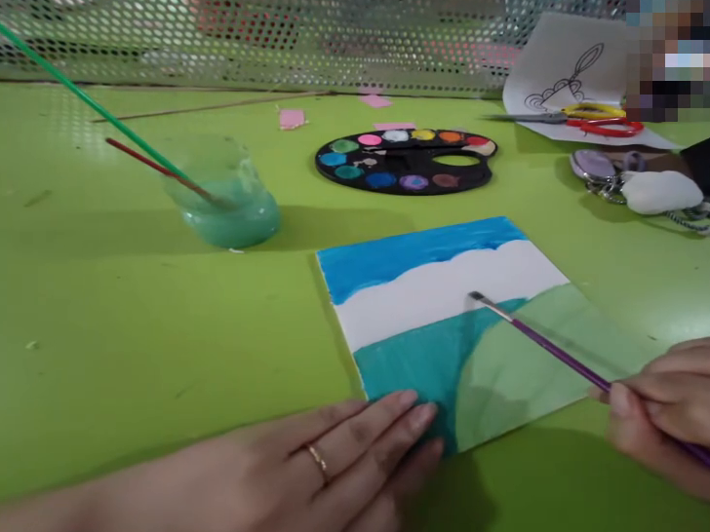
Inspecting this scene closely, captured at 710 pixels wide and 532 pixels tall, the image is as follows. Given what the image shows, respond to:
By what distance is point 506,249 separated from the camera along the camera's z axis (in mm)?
244

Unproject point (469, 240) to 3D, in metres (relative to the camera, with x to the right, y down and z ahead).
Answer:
(0.098, -0.029, 0.249)

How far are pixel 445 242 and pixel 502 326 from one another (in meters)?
0.095

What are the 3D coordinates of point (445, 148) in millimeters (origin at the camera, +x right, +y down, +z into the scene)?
(106, -183, 334)

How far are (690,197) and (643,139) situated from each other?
174 mm

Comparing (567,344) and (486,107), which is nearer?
(567,344)

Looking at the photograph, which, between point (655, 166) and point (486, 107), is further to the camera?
point (486, 107)

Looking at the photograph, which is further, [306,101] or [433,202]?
[306,101]

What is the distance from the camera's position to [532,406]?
0.567 feet

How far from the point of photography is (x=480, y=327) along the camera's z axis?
7.98 inches

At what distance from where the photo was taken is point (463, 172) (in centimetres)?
30.9

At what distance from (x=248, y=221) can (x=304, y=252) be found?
52 mm

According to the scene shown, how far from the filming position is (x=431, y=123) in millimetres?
379

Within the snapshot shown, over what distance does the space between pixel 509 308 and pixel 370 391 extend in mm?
118

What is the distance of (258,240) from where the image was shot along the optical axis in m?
0.257

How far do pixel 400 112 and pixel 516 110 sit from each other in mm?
175

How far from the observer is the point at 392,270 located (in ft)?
0.760

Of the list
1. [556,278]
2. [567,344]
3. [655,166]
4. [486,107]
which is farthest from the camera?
[486,107]

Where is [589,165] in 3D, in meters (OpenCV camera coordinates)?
(0.263, -0.150, 0.303)

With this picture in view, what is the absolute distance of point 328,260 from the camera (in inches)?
9.48

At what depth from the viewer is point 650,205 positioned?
0.255 meters

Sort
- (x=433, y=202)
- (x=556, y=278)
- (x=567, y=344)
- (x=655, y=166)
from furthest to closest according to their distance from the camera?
(x=655, y=166), (x=433, y=202), (x=556, y=278), (x=567, y=344)

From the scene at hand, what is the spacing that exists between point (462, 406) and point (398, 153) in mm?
314
